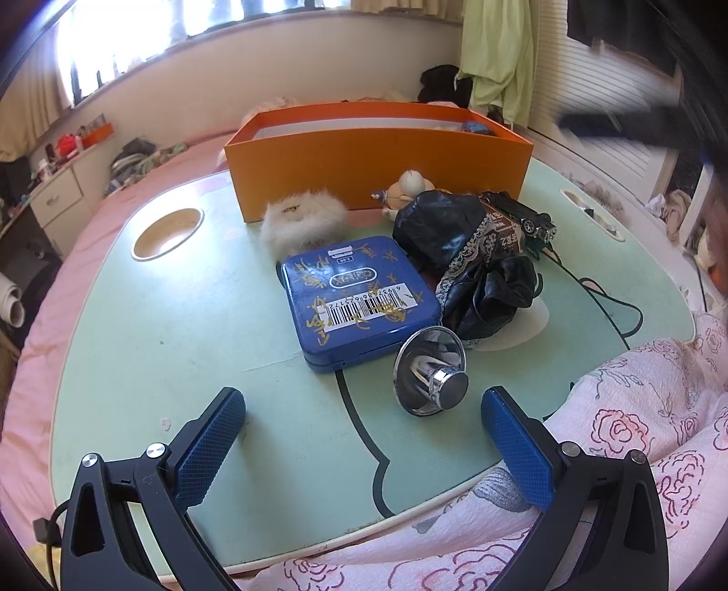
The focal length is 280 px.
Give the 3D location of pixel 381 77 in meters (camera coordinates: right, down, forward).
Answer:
(0.092, -1.126, 1.013)

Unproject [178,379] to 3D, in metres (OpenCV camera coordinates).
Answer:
(-0.093, 0.036, 0.117)

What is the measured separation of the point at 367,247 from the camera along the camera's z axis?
0.472ft

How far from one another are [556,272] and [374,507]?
0.613ft

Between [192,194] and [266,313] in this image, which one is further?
[192,194]

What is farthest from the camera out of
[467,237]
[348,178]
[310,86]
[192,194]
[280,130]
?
[310,86]

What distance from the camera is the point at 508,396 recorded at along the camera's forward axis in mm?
92

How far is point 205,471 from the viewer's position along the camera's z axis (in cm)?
6.7

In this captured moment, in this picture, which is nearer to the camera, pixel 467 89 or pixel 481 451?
pixel 481 451

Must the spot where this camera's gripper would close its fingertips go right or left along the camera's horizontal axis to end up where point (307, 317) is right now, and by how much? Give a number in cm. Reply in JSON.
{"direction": "left", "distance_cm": 2.3}

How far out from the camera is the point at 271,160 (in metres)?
0.15

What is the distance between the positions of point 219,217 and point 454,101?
1133 mm

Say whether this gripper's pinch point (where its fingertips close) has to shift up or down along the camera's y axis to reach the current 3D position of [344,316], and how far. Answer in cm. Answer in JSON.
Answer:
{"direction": "up", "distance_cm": 3.2}

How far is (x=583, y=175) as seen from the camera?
64.3 cm

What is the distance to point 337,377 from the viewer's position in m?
0.12

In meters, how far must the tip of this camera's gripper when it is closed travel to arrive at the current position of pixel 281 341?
0.04

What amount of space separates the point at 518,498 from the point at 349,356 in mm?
87

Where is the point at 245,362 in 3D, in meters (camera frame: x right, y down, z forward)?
(-0.057, 0.026, 0.125)

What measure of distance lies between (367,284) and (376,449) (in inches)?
2.83

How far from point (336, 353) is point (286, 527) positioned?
0.241 ft

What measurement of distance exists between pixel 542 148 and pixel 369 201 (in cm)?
104.9

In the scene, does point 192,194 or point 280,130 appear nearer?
point 280,130

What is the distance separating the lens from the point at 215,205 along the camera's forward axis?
22.7cm

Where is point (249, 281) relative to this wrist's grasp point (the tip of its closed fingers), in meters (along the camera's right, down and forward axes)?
(-0.068, -0.051, 0.029)

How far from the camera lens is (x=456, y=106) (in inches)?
31.64

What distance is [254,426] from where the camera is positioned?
0.345 feet

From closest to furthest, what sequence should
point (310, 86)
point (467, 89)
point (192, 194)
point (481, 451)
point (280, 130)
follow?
point (481, 451) < point (280, 130) < point (192, 194) < point (467, 89) < point (310, 86)
